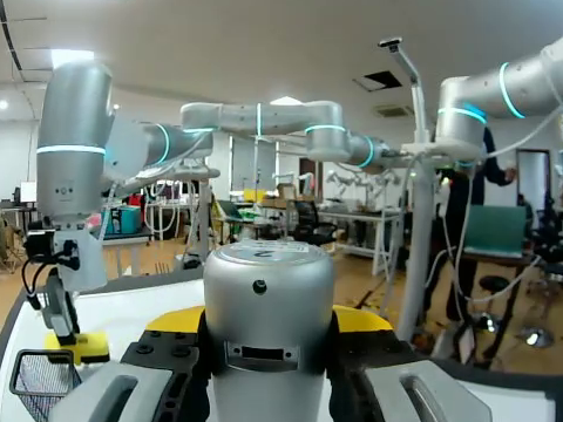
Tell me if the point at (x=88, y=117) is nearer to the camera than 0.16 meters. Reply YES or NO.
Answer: NO
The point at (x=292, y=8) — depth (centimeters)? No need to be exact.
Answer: 166
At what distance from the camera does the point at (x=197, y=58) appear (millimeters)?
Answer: 2478
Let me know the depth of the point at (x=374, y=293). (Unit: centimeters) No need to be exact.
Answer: 238
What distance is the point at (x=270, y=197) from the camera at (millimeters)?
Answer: 4841
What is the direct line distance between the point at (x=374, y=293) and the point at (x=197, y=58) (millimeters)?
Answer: 3379
